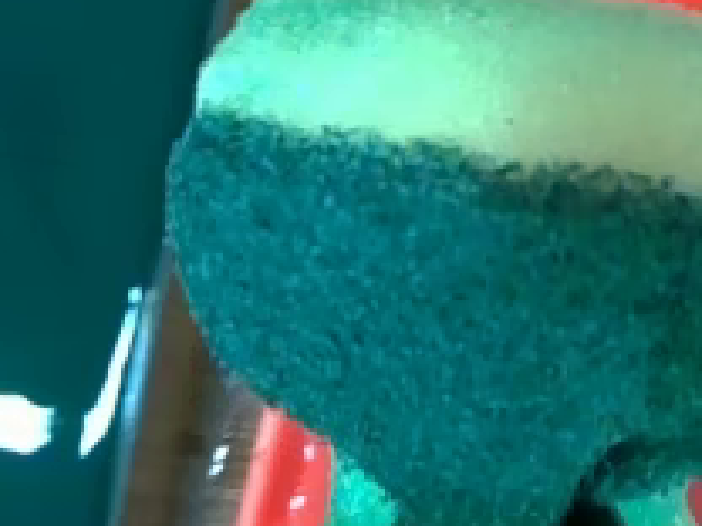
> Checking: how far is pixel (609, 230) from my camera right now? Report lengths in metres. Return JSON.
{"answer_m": 0.066}
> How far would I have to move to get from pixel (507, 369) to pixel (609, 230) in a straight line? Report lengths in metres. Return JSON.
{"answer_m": 0.012}
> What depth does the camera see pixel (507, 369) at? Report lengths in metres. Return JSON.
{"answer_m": 0.072}
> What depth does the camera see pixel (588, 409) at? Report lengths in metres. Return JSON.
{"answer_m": 0.073}
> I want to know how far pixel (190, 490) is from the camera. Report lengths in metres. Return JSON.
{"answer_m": 0.286}
